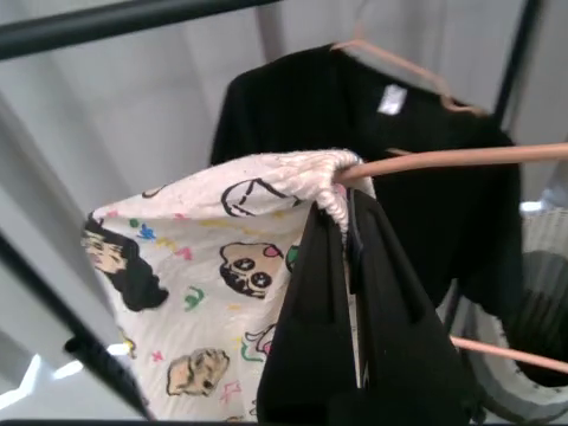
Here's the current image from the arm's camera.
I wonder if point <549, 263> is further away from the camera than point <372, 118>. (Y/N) Y.
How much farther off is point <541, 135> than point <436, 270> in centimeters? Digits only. 63.2
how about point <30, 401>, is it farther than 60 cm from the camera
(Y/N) Y.
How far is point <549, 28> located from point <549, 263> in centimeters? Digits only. 63.2
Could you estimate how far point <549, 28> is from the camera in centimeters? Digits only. 92.3
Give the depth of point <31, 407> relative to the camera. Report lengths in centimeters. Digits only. 110.0
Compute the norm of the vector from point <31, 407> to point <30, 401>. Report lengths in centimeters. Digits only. 2.4
